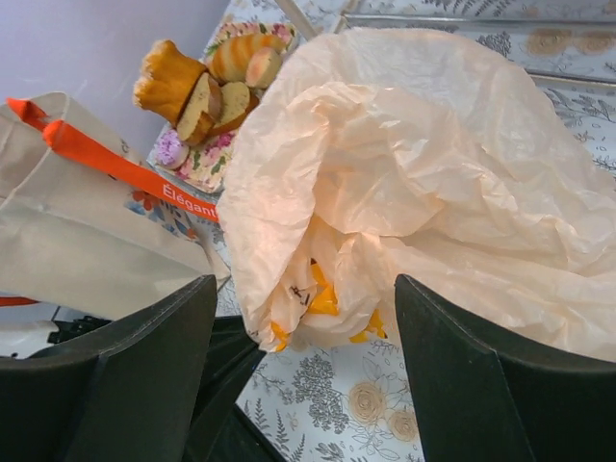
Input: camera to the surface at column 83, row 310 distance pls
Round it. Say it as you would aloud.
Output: Forty-six centimetres
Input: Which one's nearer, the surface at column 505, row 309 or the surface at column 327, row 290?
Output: The surface at column 505, row 309
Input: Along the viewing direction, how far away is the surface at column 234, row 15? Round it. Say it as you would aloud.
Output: Seventy-one centimetres
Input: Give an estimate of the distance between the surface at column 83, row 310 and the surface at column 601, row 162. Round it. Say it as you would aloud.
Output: Fifty-seven centimetres
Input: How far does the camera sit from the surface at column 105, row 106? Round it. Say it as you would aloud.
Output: Seventy centimetres
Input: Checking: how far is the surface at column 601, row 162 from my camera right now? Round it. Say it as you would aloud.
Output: Thirty-two centimetres
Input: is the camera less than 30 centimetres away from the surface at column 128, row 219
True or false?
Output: False
